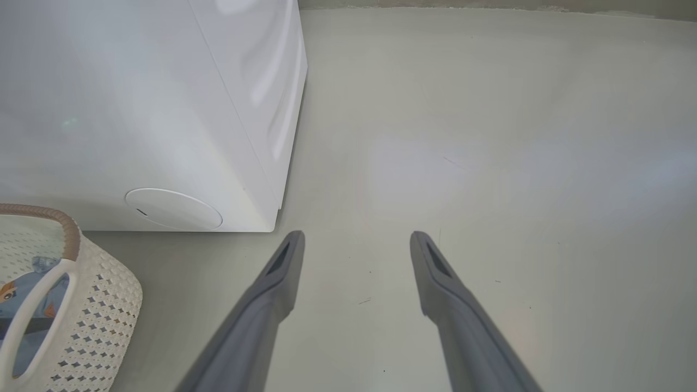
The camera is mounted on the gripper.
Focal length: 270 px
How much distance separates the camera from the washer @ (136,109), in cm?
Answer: It's roughly 19.6 cm from the lens.
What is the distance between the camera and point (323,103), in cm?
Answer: 55.4 cm or so.
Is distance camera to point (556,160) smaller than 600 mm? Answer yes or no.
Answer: yes
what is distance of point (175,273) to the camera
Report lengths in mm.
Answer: Its depth is about 372 mm.
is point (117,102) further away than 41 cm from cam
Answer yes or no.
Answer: no
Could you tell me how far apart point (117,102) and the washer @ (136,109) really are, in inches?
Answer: 0.5 in or so.
